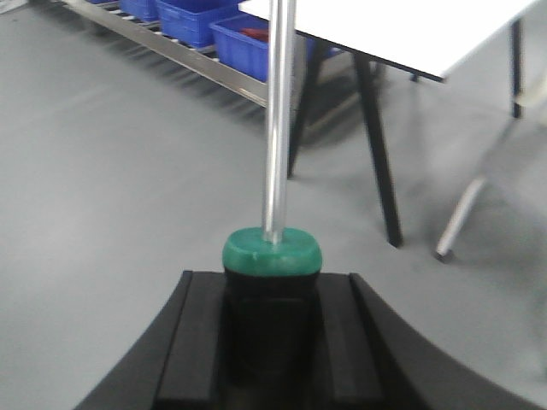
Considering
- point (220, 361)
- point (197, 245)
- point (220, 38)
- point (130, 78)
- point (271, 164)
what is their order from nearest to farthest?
point (220, 361), point (271, 164), point (197, 245), point (220, 38), point (130, 78)

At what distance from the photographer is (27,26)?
10.550 ft

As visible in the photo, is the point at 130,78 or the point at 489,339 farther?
the point at 130,78

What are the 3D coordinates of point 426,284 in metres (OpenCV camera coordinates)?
(0.509, 0.319, 1.417)

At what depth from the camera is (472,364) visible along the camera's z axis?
121.8 cm

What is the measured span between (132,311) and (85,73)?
1.800 meters

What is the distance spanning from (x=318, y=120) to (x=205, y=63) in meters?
0.592

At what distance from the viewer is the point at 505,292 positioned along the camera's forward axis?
4.537ft

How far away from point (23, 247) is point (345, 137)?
143.3 centimetres

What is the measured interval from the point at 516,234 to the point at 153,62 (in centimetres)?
220.7

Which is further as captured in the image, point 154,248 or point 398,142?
point 398,142

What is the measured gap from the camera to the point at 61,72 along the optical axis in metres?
2.648

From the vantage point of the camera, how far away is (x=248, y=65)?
1744 mm

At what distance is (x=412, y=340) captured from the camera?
0.274ft

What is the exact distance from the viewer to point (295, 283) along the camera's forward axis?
101 millimetres

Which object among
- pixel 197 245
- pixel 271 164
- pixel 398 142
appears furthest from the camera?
pixel 398 142

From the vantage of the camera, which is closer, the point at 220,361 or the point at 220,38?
the point at 220,361

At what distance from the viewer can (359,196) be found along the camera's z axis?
1733mm

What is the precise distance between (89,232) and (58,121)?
2.904 feet

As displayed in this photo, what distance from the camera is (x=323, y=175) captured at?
1.838m

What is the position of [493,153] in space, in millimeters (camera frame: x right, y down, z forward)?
(608, -99, 1178)

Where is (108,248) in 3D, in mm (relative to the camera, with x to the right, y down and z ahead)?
(-619, 222, 1600)

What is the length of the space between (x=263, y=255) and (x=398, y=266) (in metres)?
1.464
